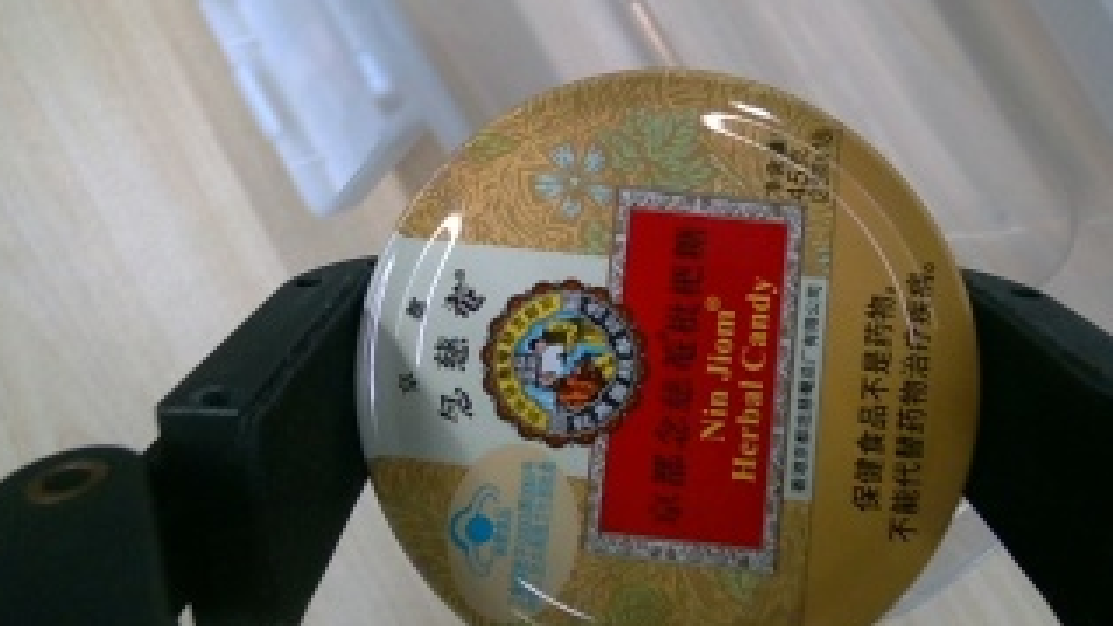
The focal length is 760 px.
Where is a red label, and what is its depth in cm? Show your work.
Position in the image: (687, 480)
Edge pixels: (683, 541), (714, 217)
Apparent span = √((714 − 683)² + (541 − 217)²) = 325 px
Real span ≈ 3.4 cm
Depth = focal length × real span / apparent span = 760 × 3.4 / 325 = 8.0 cm
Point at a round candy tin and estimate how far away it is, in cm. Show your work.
Position in the image: (673, 368)
Edge pixels: (362, 367), (974, 367)
Apparent span = 974 − 362 = 612 px
Real span ≈ 6.6 cm
Depth = focal length × real span / apparent span = 760 × 6.6 / 612 = 8.2 cm
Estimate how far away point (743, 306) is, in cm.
8.0
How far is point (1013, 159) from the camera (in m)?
0.26
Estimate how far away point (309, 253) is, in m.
0.23
